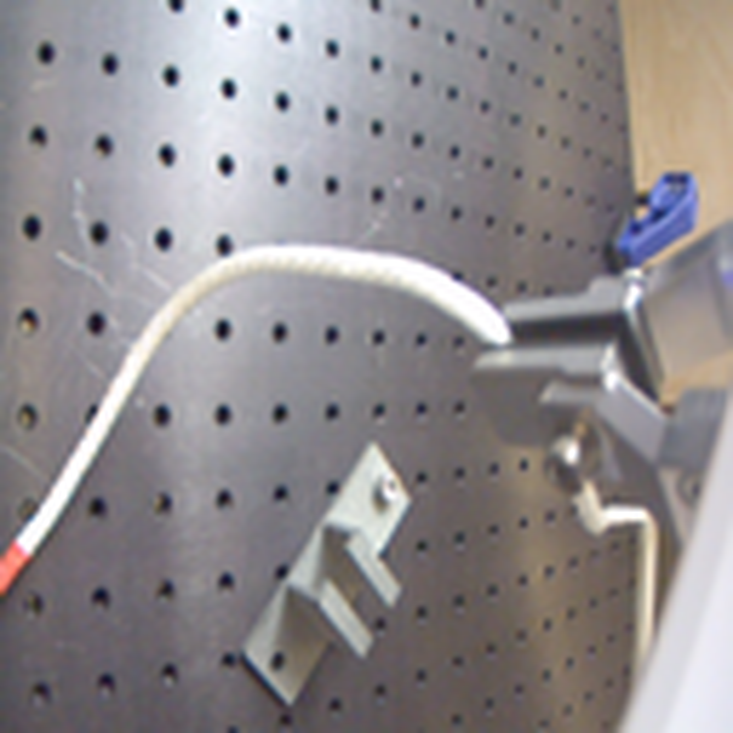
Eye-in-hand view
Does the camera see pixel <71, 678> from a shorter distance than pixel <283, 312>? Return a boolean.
True
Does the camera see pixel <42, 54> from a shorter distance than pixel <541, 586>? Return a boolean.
True
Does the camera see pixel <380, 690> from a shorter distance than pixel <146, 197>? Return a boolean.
False
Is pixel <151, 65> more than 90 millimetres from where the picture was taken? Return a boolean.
True
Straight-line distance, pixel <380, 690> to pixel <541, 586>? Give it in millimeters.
118 millimetres.
